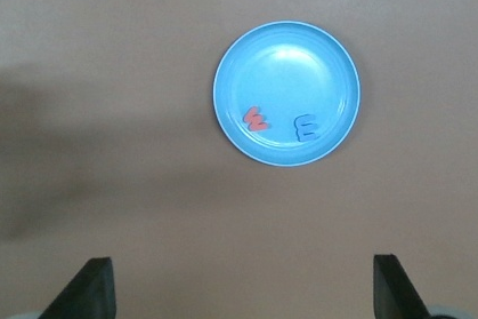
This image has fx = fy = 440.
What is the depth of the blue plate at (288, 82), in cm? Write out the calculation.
Real size ~ 19.8 cm
Edge pixels: (213, 94), (359, 94)
Apparent size = 359 - 213 = 146 px
Depth = focal length * real size / apparent size = 440 * 19.8 / 146 = 59.7 cm
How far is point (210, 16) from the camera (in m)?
0.606
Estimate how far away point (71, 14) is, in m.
0.606
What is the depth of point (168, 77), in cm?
61.7
